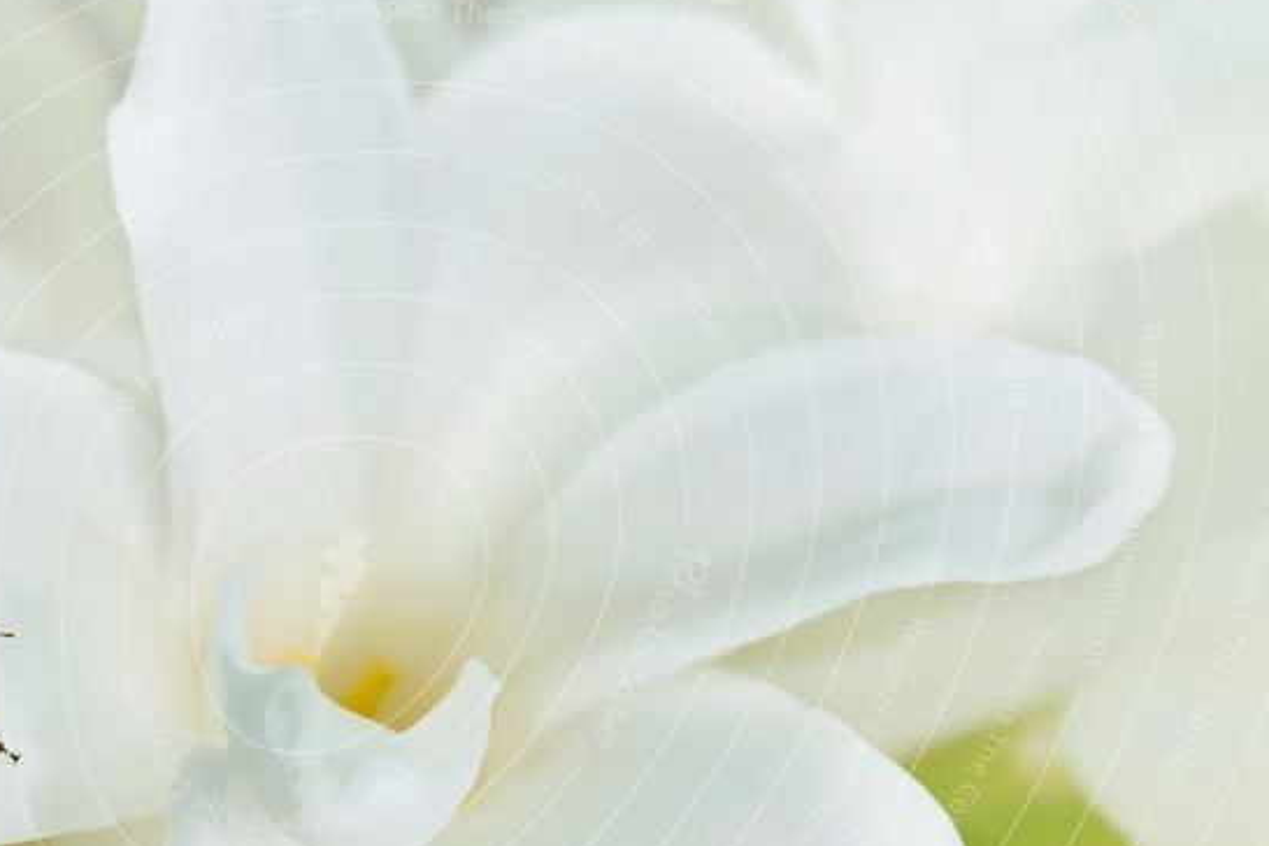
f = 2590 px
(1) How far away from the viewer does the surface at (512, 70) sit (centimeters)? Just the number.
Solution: 4.9
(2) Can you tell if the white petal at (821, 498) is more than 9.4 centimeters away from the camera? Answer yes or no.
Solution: No.
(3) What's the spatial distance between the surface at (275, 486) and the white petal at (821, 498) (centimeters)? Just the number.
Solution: 1.0
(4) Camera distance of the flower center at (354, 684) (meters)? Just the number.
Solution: 0.049
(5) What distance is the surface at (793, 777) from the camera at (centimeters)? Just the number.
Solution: 4.9
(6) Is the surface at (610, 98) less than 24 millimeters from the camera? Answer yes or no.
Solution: No.
